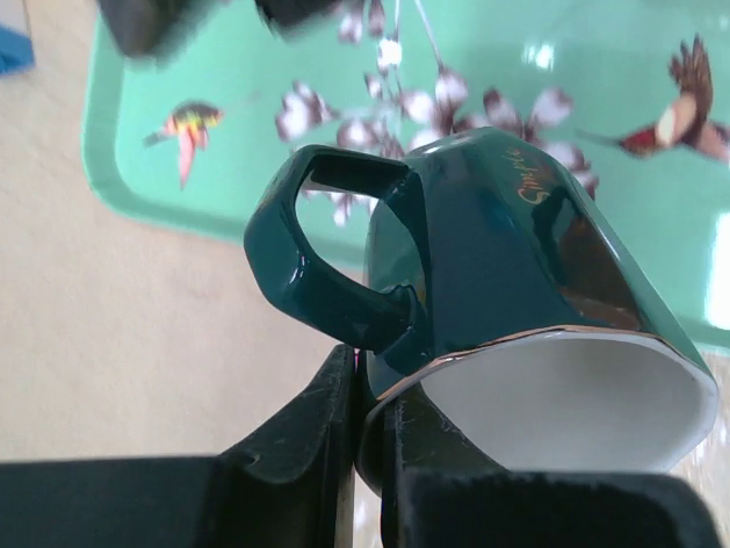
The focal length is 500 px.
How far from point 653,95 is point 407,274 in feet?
0.613

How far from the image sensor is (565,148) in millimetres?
241

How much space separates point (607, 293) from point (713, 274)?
0.542 feet

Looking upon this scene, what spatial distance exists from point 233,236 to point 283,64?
0.102 m

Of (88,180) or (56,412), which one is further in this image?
(56,412)

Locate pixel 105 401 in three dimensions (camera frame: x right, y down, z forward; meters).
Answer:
(-0.174, 0.086, 0.347)

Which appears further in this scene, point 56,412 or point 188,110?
point 56,412

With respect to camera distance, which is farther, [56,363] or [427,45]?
[56,363]

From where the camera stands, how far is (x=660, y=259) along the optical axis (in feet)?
0.755

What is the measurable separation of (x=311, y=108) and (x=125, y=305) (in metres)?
0.179

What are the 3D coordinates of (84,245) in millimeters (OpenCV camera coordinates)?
(-187, -19, 347)

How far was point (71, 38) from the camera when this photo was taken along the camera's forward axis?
34.3cm

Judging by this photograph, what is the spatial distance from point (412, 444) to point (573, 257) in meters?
0.061

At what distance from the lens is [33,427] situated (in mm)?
369

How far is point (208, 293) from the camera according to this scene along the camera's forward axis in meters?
0.317

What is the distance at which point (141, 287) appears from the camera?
33.3cm

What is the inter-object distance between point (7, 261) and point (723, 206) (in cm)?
44.7

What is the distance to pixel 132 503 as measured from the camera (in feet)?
0.107

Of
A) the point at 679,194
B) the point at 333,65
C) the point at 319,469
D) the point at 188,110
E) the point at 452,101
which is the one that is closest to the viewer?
the point at 319,469

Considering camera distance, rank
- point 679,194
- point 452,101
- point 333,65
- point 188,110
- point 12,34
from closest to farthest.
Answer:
1. point 679,194
2. point 452,101
3. point 333,65
4. point 188,110
5. point 12,34

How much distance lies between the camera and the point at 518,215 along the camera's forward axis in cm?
12.3

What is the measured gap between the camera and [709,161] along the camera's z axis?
221mm

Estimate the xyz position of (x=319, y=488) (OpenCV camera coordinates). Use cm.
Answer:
(-0.5, 2.6, 6.1)
